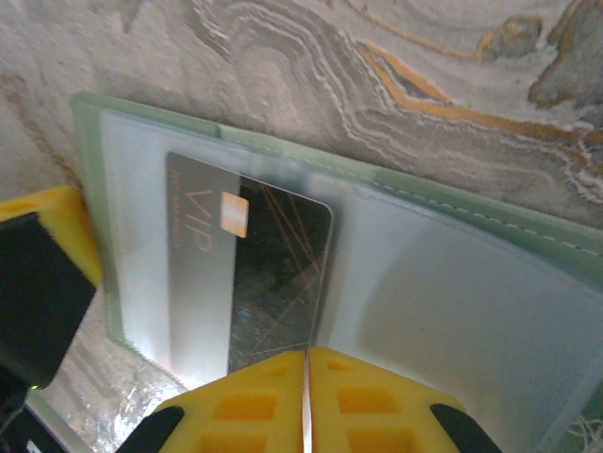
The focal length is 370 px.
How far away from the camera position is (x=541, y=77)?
6.2 cm

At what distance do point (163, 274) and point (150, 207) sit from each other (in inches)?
1.00

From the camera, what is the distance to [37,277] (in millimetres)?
114

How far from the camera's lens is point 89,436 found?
9.12 inches

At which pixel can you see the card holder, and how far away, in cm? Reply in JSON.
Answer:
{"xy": [452, 283], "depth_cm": 8.0}

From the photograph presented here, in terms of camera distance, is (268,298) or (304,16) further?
(268,298)

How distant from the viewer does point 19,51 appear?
0.468 feet

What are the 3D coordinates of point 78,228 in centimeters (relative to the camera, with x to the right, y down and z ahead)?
(-8.1, 0.1, 13.3)

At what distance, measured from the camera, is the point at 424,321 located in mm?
87

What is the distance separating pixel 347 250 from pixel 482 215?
0.105 ft

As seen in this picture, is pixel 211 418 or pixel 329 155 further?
pixel 329 155

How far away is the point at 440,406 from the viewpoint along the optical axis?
6.3cm

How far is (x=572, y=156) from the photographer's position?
63 millimetres

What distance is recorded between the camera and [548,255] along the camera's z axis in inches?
2.76

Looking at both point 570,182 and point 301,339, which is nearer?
point 570,182

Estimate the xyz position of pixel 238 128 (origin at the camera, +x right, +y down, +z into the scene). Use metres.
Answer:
(-0.017, -0.026, 0.098)

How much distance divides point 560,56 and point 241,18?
68mm

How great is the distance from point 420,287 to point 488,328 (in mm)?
16
